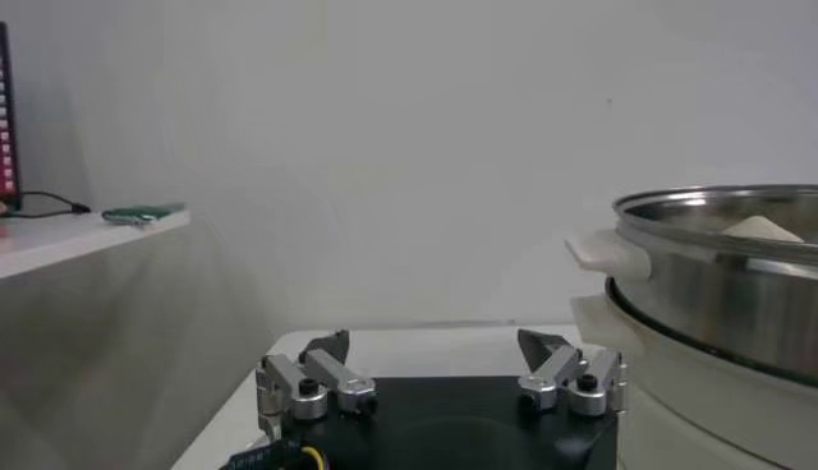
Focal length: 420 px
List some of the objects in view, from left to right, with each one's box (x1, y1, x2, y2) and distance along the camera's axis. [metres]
metal steamer pot: [567, 185, 818, 387]; 0.265 m
white electric cooker: [567, 185, 818, 470]; 0.242 m

